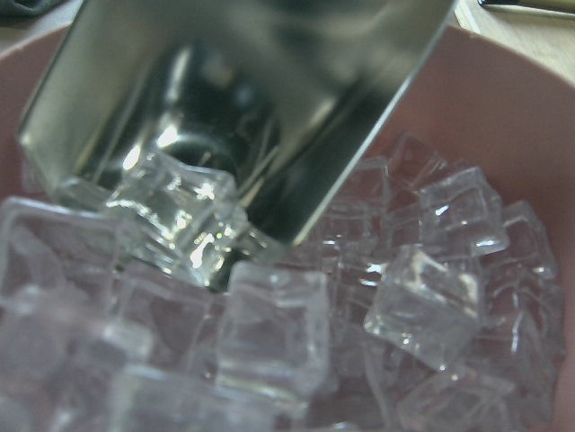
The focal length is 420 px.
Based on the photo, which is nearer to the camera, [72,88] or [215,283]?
[215,283]

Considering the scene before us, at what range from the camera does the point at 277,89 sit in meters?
0.122

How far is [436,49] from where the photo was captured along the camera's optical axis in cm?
17.4

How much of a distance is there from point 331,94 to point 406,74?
2.1 cm

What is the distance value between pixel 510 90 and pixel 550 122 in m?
0.020

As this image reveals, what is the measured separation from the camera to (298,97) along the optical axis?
0.122 meters

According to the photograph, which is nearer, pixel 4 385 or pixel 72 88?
pixel 4 385

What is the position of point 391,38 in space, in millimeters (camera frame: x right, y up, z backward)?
(29, 50, -117)

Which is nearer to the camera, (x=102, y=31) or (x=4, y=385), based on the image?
(x=4, y=385)

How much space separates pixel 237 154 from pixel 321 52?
38 millimetres

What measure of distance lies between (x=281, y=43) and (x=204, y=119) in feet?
0.104

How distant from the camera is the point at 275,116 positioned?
0.123 metres

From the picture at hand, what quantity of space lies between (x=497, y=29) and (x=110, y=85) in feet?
1.249

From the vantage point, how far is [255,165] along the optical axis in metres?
0.123

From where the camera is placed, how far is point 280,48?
121 millimetres

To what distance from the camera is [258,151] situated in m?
0.123

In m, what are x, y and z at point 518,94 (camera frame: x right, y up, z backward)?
(0.091, 0.049, -0.165)

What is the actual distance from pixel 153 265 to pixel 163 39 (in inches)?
2.81

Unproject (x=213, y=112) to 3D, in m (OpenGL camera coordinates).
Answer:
(-0.022, 0.032, -0.125)

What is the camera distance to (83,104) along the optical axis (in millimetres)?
124

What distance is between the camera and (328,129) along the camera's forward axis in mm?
120
